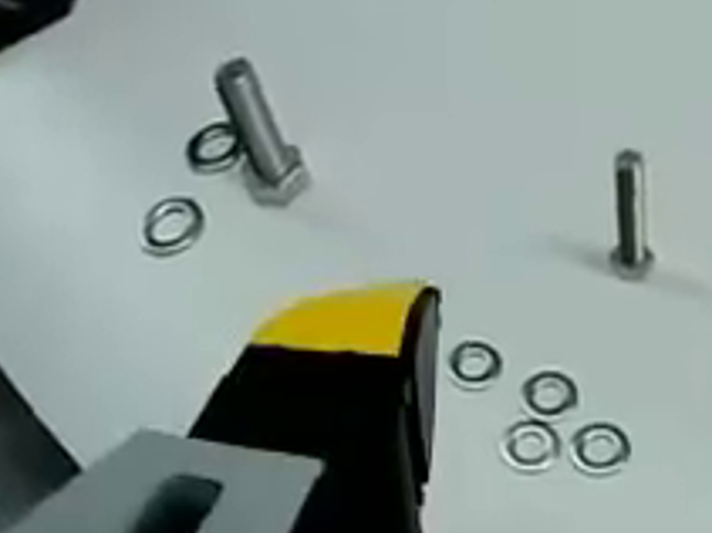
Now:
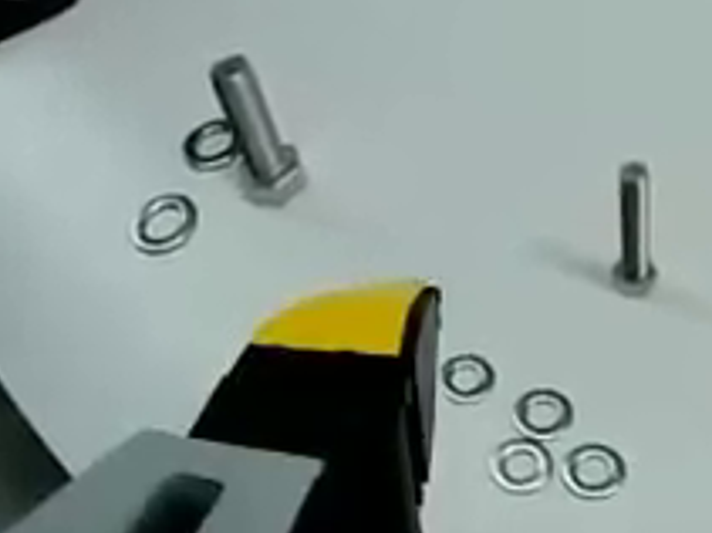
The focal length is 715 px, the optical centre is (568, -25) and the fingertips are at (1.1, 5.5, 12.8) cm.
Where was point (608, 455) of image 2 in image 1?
[613, 433]
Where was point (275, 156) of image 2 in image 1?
[278, 157]
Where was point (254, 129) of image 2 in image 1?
[257, 131]
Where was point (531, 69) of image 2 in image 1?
[523, 63]
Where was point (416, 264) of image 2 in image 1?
[417, 263]
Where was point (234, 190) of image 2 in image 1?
[239, 191]
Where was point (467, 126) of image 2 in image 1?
[463, 121]
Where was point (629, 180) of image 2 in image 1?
[624, 168]
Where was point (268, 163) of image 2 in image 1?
[272, 164]
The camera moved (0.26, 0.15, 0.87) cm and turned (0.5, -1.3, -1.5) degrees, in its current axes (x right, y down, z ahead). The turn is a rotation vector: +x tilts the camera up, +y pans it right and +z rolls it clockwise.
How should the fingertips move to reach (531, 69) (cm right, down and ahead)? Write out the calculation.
In image 1: (523, 63)
Lens distortion: small
Corrected for the turn = (523, 63) rotated by (-0.5, 1.3, 1.5) degrees = (537, 68)
Parallax in x = 537 - 531 = 6 px, too small to triangulate
Depth ≈ 37.2 cm
Right of the camera = (x - centre x) * depth / focal length = (531 - 568) * 37.2 / 715 = -1.9 cm
Down from the camera = (y - centre y) * depth / focal length = (69 - (-25)) * 37.2 / 715 = 4.9 cm
From the fingertips = (right, down, depth) - fingertips = (-1.9, 4.9, 37.2) - (1.1, 5.5, 12.8) = (-3.0, -0.6, 24.4) cm
Between the fingers? no
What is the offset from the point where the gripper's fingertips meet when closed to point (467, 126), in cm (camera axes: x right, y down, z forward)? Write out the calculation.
In image 1: (463, 121)
Lens distortion: small
Corrected for the turn = (463, 121) rotated by (-0.5, 1.3, 1.5) degrees = (475, 124)
Parallax in x = 475 - 467 = 8 px, too small to triangulate
Depth ≈ 33.4 cm
Right of the camera ≈ -4.8 cm
Down from the camera ≈ 7.2 cm
From the fingertips = (right, down, depth) - fingertips = (-4.8, 7.2, 33.4) - (1.1, 5.5, 12.8) = (-5.9, 1.7, 20.6) cm
Between the fingers? no
